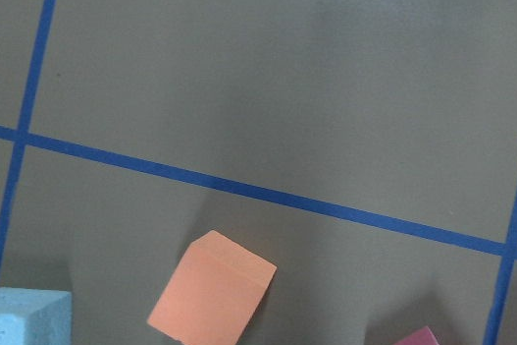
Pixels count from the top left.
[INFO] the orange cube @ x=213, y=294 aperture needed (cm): 5.9
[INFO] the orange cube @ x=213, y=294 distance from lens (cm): 30.3
